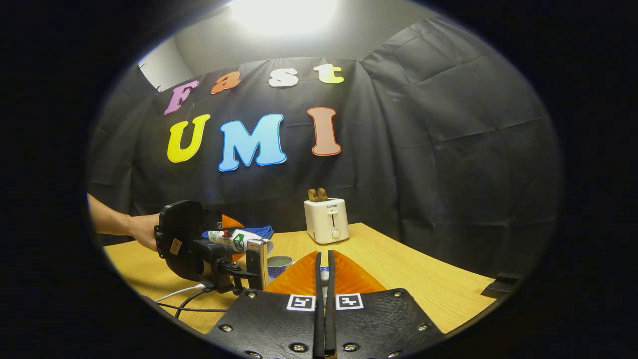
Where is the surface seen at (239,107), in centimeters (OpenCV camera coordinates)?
(-48.8, -52.2, 76.8)

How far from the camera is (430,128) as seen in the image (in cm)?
47.1

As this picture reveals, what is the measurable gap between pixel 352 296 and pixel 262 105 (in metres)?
1.00

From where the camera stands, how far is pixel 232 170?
69.8 cm

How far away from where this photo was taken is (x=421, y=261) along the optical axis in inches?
9.41

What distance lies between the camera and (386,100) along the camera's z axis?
2.337ft

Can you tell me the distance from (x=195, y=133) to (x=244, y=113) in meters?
0.34

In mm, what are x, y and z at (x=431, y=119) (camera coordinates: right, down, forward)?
(432, -281, 461)

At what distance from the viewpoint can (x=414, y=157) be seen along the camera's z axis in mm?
563

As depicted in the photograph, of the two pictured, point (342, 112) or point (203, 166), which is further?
point (342, 112)

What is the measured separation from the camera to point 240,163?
70.7cm

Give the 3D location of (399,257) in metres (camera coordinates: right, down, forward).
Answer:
(0.177, 0.187, 0.288)

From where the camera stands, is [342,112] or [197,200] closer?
[197,200]

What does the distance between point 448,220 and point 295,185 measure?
669mm

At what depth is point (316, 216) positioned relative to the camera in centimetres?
49.8

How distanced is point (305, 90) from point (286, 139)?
430 millimetres

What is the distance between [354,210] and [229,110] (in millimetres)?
967

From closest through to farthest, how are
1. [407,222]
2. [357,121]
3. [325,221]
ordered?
[325,221] → [407,222] → [357,121]

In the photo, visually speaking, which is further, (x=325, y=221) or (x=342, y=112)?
(x=342, y=112)

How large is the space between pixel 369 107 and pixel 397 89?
229 mm

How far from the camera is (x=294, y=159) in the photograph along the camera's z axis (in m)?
0.75

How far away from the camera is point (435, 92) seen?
403 mm

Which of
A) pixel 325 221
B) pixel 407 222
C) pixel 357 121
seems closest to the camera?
pixel 325 221
